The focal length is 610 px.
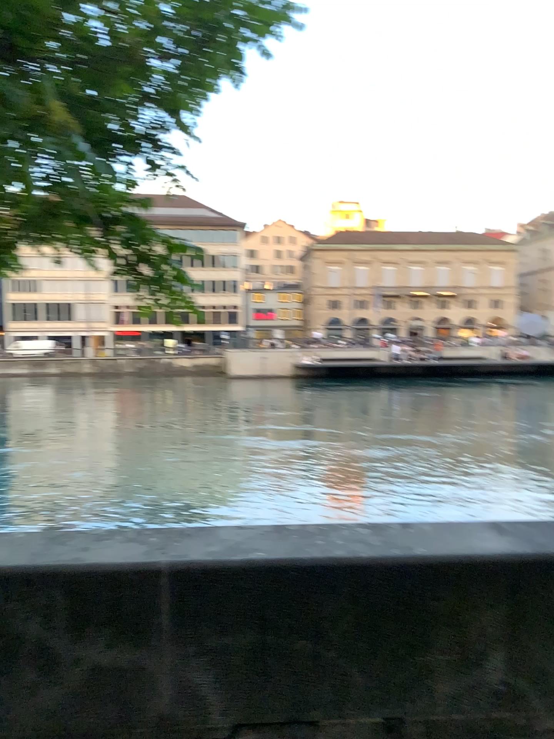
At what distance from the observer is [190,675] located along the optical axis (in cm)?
221

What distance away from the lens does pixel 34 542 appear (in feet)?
7.51

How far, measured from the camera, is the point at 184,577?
86.6 inches

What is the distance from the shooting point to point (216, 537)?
7.67 ft

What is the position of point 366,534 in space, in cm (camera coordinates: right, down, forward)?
(35, 66, 233)

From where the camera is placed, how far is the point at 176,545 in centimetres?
231

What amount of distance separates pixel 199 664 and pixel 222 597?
0.25 metres

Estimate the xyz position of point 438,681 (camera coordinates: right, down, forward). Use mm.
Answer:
(603, 1184, 2258)

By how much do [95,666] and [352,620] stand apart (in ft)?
3.09

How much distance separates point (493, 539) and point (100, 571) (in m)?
1.44

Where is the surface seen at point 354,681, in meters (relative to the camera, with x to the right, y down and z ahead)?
(0.29, 1.17, 2.24)

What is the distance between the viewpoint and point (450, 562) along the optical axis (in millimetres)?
2258

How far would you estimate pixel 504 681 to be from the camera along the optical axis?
7.46 ft

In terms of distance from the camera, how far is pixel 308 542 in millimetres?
2320

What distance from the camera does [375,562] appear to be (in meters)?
2.24
